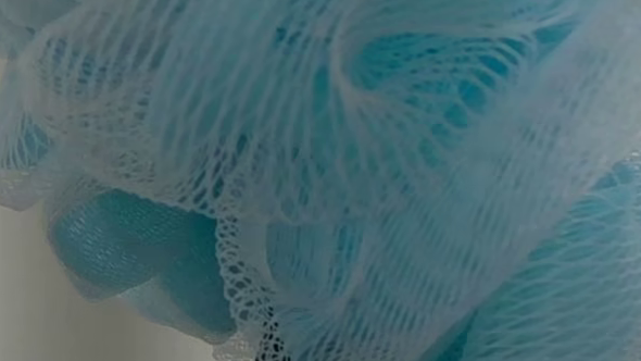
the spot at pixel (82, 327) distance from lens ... 23.4 centimeters
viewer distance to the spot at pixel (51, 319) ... 23.4 centimeters
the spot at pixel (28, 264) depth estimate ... 23.2 centimeters
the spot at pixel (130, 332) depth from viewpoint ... 23.4 centimeters
